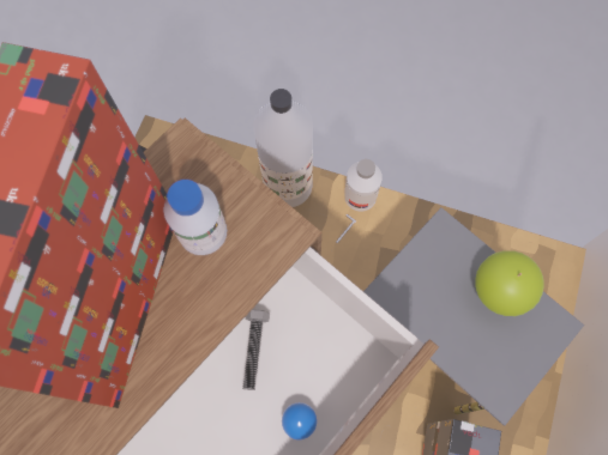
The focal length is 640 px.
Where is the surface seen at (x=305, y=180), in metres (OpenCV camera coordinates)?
(0.002, -0.079, 1.065)

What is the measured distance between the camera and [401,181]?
209.5 centimetres

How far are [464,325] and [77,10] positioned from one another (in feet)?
6.619

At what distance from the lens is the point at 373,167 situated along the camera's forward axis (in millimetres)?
1037

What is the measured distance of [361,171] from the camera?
103.4 centimetres

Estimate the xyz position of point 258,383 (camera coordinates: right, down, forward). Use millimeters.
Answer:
(-53, 182, 756)

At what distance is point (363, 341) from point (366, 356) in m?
0.017

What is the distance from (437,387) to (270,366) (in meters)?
0.398

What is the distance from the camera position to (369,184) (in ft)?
3.464

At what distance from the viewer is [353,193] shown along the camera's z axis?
3.554ft

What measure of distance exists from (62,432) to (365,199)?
63.6cm

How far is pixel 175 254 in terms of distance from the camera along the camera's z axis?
65.5cm

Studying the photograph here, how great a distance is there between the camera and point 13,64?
39.5 cm

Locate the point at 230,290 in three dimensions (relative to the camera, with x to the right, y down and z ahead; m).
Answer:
(-0.073, 0.063, 0.643)

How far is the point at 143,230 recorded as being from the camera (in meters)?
0.566

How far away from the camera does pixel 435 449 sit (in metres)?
0.916

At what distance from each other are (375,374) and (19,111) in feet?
1.681
